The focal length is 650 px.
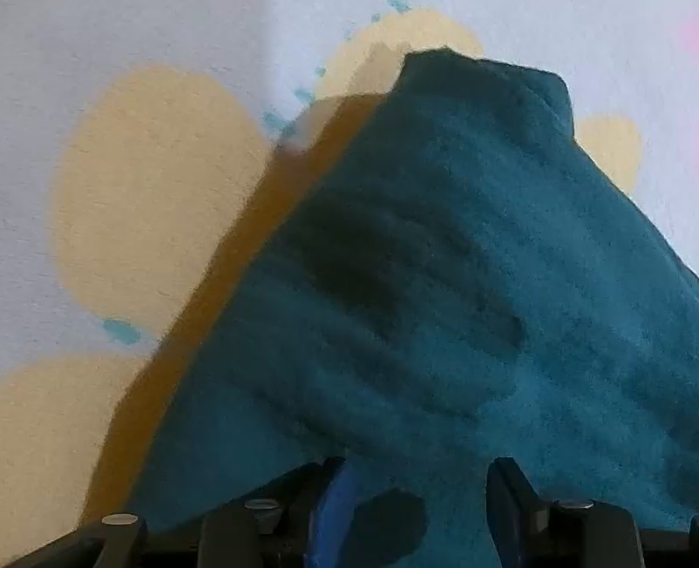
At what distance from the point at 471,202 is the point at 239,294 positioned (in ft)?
0.201

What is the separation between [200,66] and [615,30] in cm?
21.1

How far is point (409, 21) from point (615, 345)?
161 mm

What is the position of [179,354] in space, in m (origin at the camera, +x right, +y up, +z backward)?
(-0.046, -0.018, -0.168)

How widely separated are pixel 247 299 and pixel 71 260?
55 millimetres

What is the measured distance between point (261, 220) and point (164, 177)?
0.033 m

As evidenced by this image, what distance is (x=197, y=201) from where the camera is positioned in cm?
18.6

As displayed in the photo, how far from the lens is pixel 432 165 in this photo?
15.8 cm

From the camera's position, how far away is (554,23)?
10.89 inches

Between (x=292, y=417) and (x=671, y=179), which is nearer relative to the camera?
(x=292, y=417)

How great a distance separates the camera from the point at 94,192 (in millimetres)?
177

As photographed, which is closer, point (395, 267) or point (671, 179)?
point (395, 267)

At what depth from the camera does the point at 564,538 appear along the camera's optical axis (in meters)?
0.093

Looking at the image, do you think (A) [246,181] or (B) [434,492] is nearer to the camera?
(B) [434,492]

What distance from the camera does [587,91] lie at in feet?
0.863

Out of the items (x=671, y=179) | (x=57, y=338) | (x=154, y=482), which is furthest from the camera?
(x=671, y=179)

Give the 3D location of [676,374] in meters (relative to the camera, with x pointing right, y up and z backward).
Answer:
(0.085, -0.023, -0.151)

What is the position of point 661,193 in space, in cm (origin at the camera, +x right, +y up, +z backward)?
(13.4, 4.1, -25.3)

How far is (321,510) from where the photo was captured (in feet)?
0.342

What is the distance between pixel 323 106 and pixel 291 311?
92 mm

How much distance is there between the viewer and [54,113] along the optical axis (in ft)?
0.599

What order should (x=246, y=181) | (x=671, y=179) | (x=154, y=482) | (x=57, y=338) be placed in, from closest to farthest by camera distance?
(x=154, y=482), (x=57, y=338), (x=246, y=181), (x=671, y=179)

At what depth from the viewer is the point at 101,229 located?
174 mm
